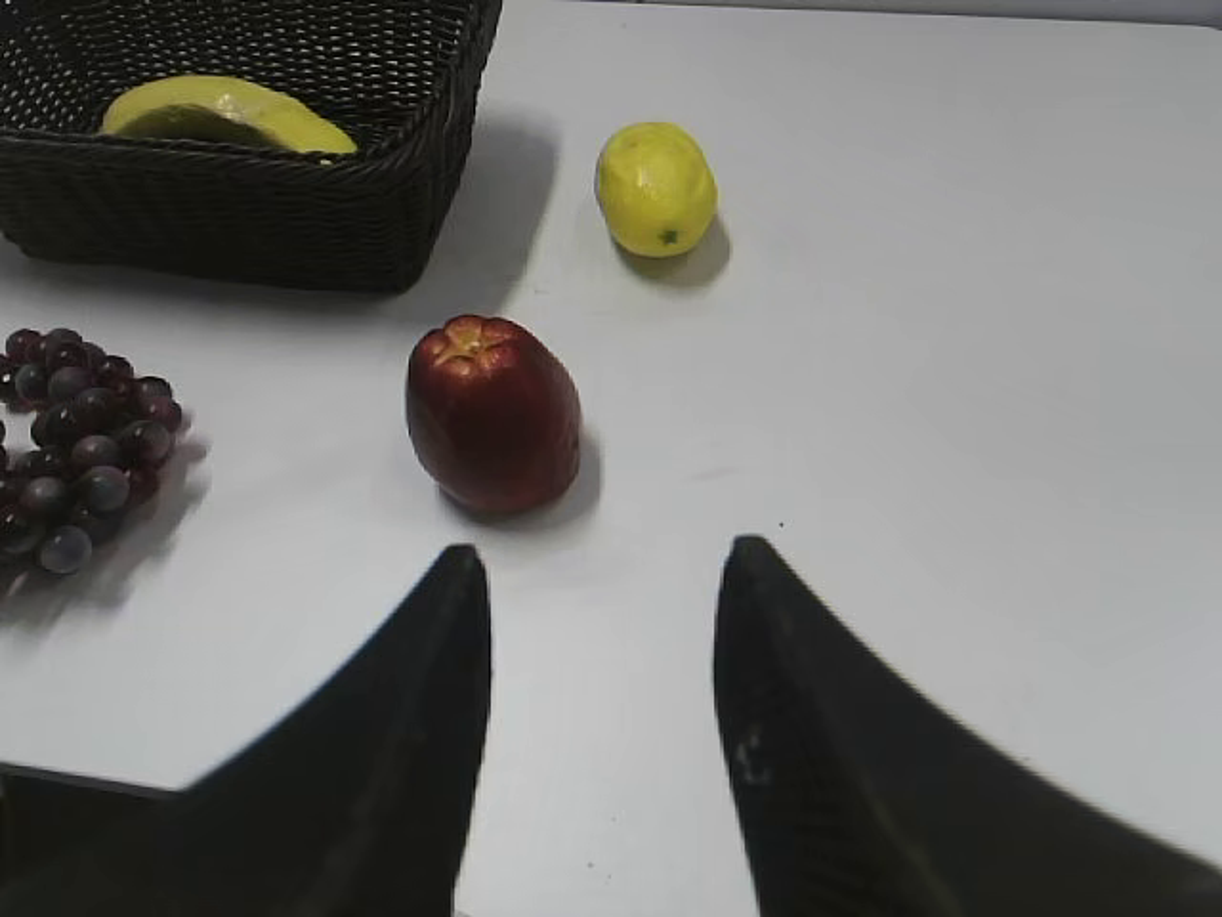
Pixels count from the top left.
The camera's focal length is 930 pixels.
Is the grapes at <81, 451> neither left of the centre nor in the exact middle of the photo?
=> no
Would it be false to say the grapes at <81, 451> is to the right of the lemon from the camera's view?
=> yes
